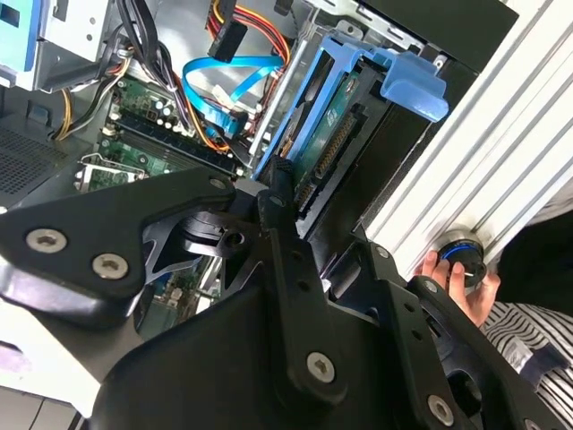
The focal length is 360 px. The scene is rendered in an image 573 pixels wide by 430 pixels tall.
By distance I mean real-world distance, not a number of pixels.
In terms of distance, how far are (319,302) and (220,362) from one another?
26 mm

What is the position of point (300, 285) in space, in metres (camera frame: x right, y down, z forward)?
(0.004, 0.017, 0.083)

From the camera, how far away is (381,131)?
114 mm

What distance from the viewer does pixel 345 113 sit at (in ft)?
0.40

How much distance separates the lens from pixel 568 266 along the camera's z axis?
694 mm

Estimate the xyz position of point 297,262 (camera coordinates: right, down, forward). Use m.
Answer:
(0.003, 0.012, 0.088)

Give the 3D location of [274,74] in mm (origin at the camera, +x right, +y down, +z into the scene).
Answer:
(-9, -120, 307)

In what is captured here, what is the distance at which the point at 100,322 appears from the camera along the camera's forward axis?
0.208 feet

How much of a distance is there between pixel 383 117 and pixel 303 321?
7.3 centimetres

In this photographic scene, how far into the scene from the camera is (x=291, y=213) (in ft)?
0.39

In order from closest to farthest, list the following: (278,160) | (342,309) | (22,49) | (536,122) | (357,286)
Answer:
1. (342,309)
2. (357,286)
3. (278,160)
4. (22,49)
5. (536,122)

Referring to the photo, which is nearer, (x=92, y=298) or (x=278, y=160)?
(x=92, y=298)

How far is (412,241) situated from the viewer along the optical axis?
19.38 inches

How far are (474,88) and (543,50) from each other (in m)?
0.07

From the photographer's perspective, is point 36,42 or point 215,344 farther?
point 36,42

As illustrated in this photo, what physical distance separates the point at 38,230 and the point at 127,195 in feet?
0.08

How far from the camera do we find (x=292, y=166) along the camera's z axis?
156 millimetres

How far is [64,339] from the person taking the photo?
60mm

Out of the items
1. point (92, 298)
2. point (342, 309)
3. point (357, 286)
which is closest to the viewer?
point (92, 298)

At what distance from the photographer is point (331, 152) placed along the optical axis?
0.405 feet

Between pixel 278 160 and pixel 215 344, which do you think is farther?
pixel 278 160

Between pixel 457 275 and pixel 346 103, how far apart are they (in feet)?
1.30

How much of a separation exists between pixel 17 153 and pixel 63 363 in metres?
0.36
